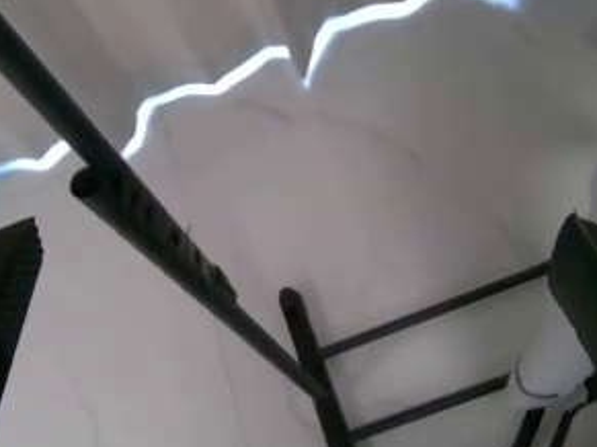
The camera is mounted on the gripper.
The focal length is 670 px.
range to the spot at pixel (337, 384): 108.2 cm.
lens-to-spot at pixel (128, 312) distance: 122.2 cm.
the spot at pixel (454, 255) vs the spot at pixel (505, 17) nearer: The spot at pixel (454, 255).
straight-line distance the spot at pixel (538, 72) to the spot at pixel (337, 384): 66.1 cm.
